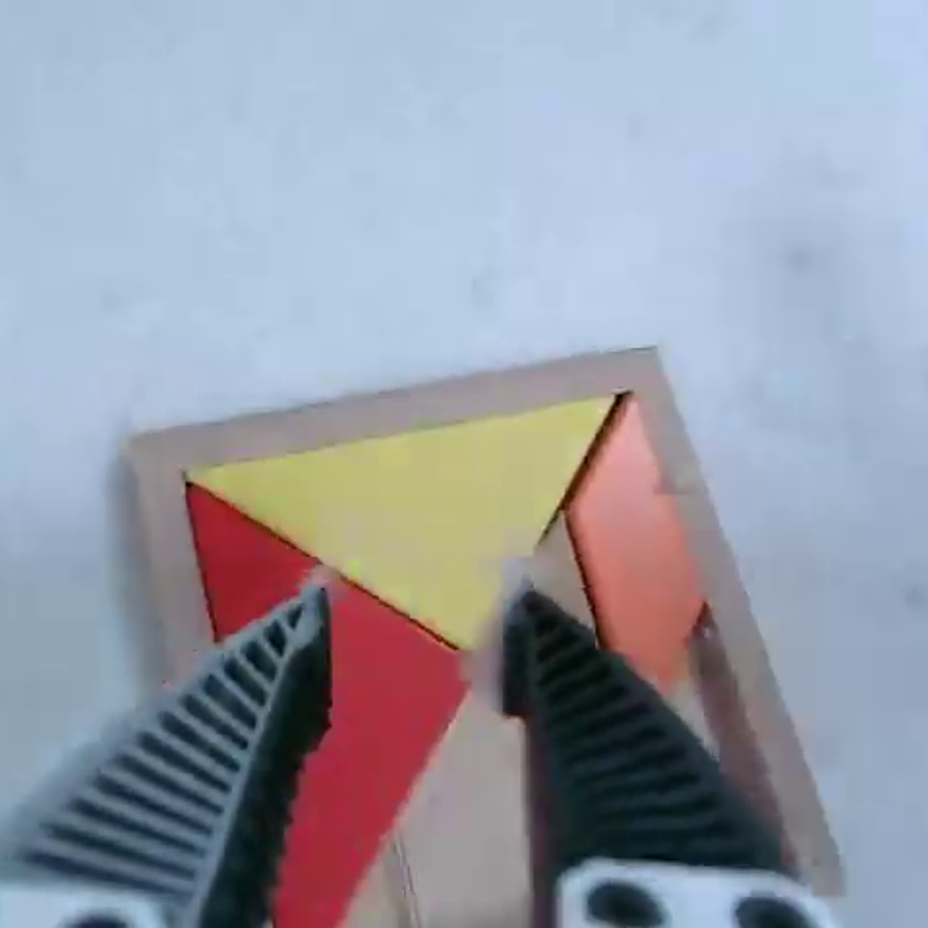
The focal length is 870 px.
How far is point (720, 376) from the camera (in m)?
0.209
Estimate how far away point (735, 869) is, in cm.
8.3
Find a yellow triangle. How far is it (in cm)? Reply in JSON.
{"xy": [418, 493], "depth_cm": 17.7}
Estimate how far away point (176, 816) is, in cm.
8.8
